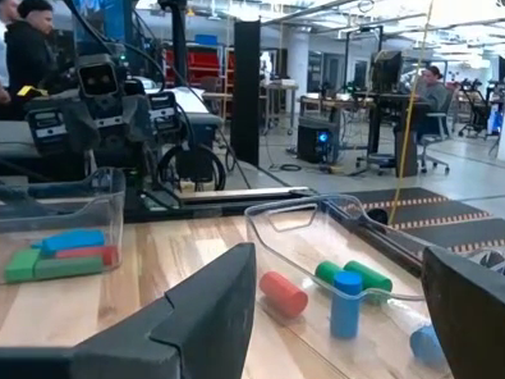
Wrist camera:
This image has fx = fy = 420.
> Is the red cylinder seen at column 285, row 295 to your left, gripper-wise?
Yes.
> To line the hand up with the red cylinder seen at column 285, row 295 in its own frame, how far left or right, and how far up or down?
The gripper should go 3.5 cm left and 21.8 cm down.
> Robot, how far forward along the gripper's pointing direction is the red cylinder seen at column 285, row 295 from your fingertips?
Estimated 29.7 cm.
